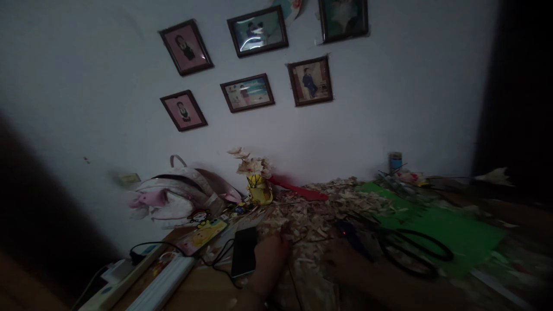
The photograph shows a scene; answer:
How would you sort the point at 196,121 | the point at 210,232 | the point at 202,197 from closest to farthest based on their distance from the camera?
the point at 210,232 → the point at 202,197 → the point at 196,121

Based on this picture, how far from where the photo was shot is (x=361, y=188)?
567 mm

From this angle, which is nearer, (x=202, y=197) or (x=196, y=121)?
(x=202, y=197)

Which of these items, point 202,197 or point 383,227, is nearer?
point 383,227

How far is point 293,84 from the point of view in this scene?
543mm

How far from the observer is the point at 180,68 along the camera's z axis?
560 millimetres

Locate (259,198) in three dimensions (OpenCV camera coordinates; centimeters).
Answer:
(-7.6, 26.6, 60.5)

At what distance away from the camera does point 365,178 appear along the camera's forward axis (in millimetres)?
682

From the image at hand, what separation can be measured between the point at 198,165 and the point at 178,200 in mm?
301

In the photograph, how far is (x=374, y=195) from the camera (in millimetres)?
523

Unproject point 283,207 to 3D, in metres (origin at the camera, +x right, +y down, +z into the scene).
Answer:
(0.030, 0.303, 0.571)

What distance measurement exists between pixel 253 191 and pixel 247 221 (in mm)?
150

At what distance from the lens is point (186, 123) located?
2.083 feet

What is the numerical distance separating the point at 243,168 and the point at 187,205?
0.890 feet

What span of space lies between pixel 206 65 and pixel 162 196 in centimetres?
68.9

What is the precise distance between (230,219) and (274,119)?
0.64m

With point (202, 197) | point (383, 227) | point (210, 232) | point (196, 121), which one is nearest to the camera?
point (383, 227)

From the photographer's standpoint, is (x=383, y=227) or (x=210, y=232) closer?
(x=383, y=227)

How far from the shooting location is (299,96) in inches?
22.06

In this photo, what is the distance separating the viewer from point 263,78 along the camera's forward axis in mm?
544

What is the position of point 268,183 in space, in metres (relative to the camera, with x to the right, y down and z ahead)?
(-0.039, 0.193, 0.654)

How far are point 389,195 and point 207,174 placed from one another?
2.635 feet

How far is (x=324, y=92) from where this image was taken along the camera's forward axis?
21.57 inches
